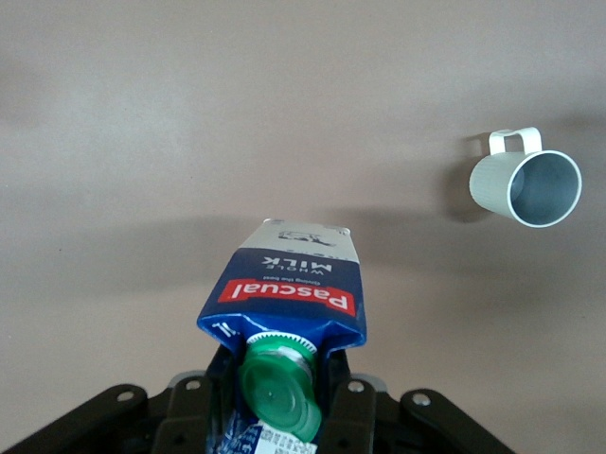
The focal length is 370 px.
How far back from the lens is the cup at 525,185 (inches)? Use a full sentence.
The scene depth at the cup at 525,185 is 19 inches.
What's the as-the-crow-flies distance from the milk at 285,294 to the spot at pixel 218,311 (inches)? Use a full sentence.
The distance from the milk at 285,294 to the spot at pixel 218,311 is 1 inch.
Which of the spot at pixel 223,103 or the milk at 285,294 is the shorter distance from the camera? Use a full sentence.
In the depth comparison of the spot at pixel 223,103 and the milk at 285,294, the closer one is the milk at 285,294.
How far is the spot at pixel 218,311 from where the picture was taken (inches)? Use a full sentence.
From the lens, the spot at pixel 218,311 is about 5 inches away.
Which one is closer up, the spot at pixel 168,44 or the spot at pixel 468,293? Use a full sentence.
Of the spot at pixel 468,293 and the spot at pixel 168,44, the one nearer the lens is the spot at pixel 168,44.
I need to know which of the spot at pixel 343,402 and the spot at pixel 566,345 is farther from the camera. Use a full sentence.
In this photo, of the spot at pixel 343,402 and the spot at pixel 566,345, the more distant one is the spot at pixel 566,345.
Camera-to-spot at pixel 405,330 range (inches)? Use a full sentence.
The spot at pixel 405,330 appears at a camera distance of 21 inches.
